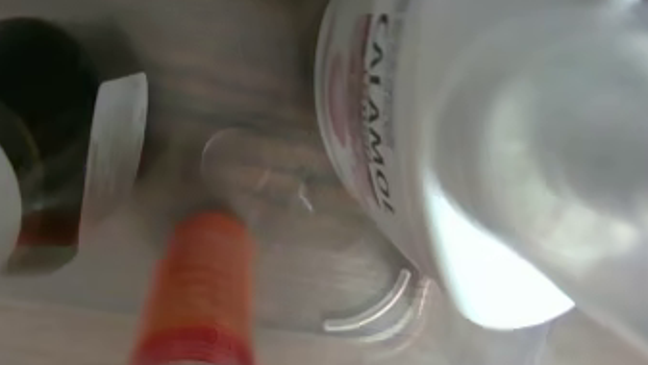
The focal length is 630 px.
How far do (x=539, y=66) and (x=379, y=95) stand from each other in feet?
0.13

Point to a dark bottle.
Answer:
(31, 83)

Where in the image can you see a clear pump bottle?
[525, 102]

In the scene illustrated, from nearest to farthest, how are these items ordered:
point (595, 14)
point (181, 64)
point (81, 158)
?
point (595, 14) → point (81, 158) → point (181, 64)

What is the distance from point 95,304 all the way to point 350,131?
0.11 meters

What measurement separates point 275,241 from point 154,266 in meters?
0.04

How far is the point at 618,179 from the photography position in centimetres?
5.1

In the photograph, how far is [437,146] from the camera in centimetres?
8.5

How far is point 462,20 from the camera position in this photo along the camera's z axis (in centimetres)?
8.8

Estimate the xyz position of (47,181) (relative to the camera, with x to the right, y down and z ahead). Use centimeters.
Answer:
(-4.6, 0.0, 9.9)

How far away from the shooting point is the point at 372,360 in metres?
0.21

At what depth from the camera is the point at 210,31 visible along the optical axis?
0.586 ft

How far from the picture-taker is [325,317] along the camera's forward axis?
0.20 meters

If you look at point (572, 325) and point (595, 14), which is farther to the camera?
point (572, 325)

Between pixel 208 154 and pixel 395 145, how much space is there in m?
0.10

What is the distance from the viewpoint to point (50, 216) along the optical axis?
4.03 inches

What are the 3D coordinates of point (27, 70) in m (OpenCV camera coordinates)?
(-0.053, -0.020, 0.106)

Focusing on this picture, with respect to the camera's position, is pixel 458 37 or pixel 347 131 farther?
pixel 347 131

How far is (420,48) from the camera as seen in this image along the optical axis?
0.09m
